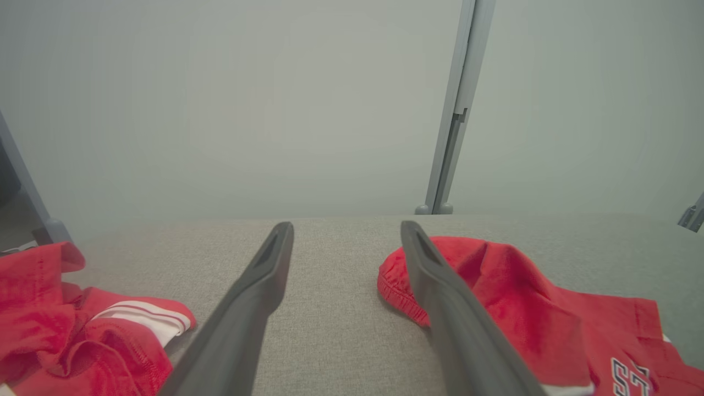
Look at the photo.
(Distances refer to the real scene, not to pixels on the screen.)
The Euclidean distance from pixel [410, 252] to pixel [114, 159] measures 0.759 m.
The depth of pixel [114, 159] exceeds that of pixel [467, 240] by 0.359 m.
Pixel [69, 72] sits 0.500 m from the camera.
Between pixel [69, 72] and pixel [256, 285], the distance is 0.744 m.
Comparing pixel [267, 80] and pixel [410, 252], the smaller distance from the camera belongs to pixel [410, 252].
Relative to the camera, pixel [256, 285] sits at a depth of 0.075 m.
